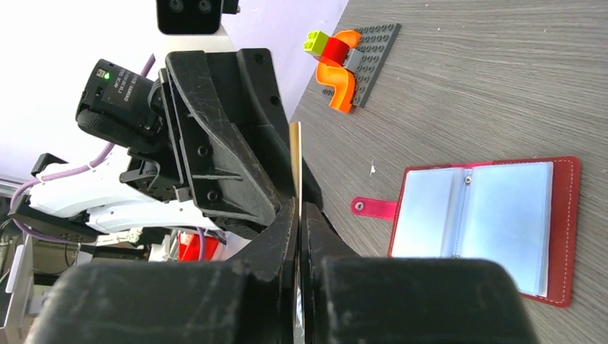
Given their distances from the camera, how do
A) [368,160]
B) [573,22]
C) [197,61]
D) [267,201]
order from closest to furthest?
[267,201]
[197,61]
[573,22]
[368,160]

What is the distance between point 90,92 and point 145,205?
0.230 meters

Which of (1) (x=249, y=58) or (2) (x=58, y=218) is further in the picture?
(2) (x=58, y=218)

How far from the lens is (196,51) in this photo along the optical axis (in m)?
0.188

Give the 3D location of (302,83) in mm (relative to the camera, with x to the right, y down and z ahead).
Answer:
(-8, -206, 711)

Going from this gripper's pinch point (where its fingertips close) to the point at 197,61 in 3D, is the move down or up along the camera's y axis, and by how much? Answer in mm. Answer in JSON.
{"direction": "up", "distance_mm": 84}

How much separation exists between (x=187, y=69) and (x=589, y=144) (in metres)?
0.274

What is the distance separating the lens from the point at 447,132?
320 mm

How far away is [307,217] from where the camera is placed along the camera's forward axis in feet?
0.387

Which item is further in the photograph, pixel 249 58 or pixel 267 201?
pixel 249 58

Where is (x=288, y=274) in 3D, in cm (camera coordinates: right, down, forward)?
(-0.4, 2.3, 7.0)

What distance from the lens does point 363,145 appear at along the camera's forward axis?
1.423ft

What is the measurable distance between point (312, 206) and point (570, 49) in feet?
0.851

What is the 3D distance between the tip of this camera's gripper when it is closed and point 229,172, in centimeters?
5.4

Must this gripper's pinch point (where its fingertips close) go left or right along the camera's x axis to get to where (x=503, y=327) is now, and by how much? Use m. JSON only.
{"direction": "right", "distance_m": 0.022}

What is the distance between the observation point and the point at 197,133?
0.199 meters

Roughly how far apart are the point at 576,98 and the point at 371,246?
0.765 ft

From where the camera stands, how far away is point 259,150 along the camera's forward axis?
0.200 metres

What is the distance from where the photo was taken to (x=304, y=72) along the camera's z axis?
70.0 centimetres

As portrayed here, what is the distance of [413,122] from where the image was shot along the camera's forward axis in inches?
14.42

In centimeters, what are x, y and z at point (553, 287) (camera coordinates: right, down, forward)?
(16.6, 7.7, 20.6)

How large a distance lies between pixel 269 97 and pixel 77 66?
55.9cm

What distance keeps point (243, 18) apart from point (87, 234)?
0.476 meters

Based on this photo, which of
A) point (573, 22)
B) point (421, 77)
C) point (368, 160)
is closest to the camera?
point (573, 22)

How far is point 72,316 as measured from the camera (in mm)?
30

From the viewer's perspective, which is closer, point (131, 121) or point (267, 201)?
point (267, 201)

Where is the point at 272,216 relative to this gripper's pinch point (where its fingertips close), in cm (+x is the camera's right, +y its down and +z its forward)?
(-1.3, 0.5, 0.2)
